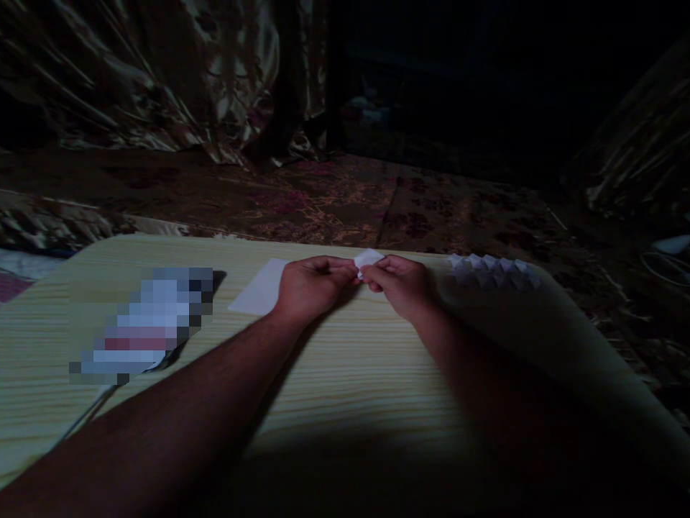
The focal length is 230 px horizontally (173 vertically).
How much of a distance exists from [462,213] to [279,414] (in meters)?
0.991

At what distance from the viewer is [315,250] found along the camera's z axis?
41.6cm

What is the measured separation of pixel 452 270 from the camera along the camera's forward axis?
393mm

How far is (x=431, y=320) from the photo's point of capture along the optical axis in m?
0.253

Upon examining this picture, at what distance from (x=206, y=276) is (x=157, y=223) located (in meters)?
0.546

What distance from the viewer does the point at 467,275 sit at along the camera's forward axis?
0.385 metres

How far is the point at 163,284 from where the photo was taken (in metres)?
0.306

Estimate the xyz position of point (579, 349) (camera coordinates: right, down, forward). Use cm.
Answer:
(32.1, 16.6, 26.9)

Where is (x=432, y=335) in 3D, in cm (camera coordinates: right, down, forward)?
(10.2, 11.7, 24.9)

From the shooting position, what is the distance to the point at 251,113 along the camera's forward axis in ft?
2.915

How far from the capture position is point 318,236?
2.333ft

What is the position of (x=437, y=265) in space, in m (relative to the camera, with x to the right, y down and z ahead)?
(0.172, 0.017, 0.399)

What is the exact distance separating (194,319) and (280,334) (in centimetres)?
15.8

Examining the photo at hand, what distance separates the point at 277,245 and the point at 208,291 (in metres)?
0.144

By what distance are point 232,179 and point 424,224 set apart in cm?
75.8

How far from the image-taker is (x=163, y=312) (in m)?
0.305

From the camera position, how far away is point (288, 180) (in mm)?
969

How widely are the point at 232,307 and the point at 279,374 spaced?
133 millimetres
